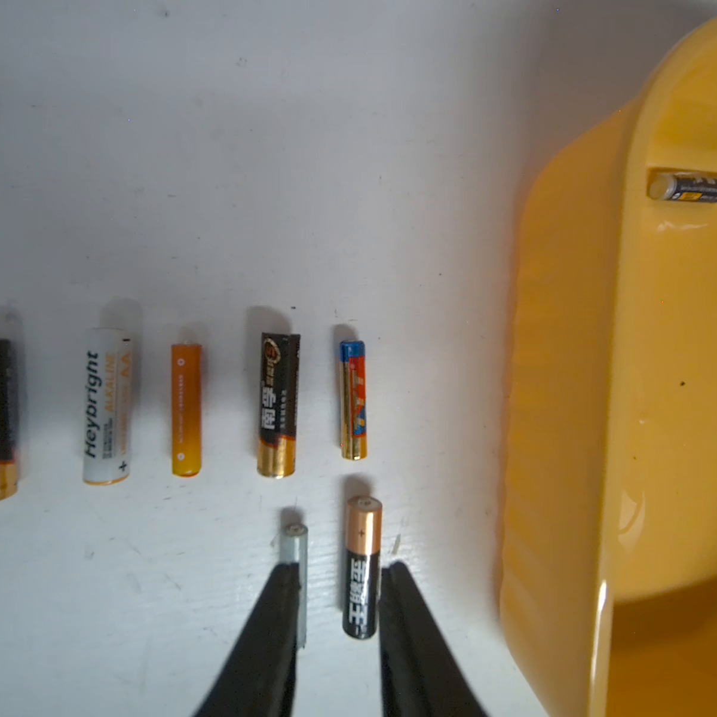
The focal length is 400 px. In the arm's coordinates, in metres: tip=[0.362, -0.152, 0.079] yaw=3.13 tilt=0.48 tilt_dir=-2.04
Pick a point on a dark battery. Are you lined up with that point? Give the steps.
Dark battery: at (362, 518)
Where the gripper would land: (306, 481)
Offset right in the picture ≈ 0.019 m
Offset up in the picture ≈ -0.011 m
Picture right, in the arm's axes = (cos(yaw), sin(yaw)) = (cos(3.13), sin(3.13)) = (-1.000, 0.012)
Picture up, in the arm's axes = (-sin(yaw), cos(yaw)) = (-0.012, -1.000)
Move = offset right * picture right + offset up * picture up = 0.019 * (-1.000, 0.012) + (-0.011) * (-0.012, -1.000) = (-0.019, 0.011) m
New position = tip + move = (0.362, -0.152) + (-0.019, 0.011) = (0.343, -0.141) m
Length of the move = sqrt((-0.019)^2 + 0.011^2) = 0.022 m
Lined up (within 0.02 m)? 0.022 >= 0.02, so no
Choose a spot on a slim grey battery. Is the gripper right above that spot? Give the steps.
Slim grey battery: at (294, 533)
Where the gripper would land: (306, 481)
Offset right in the picture ≈ -0.006 m
Offset up in the picture ≈ -0.015 m
Picture right, in the arm's axes = (cos(yaw), sin(yaw)) = (cos(3.13), sin(3.13)) = (-1.000, 0.012)
Picture up, in the arm's axes = (-sin(yaw), cos(yaw)) = (-0.012, -1.000)
Move = offset right * picture right + offset up * picture up = -0.006 * (-1.000, 0.012) + (-0.015) * (-0.012, -1.000) = (0.006, 0.015) m
New position = tip + move = (0.362, -0.152) + (0.006, 0.015) = (0.368, -0.137) m
Length of the move = sqrt(0.006^2 + 0.015^2) = 0.016 m
Lined up (within 0.02 m)? 0.016 < 0.02, so yes
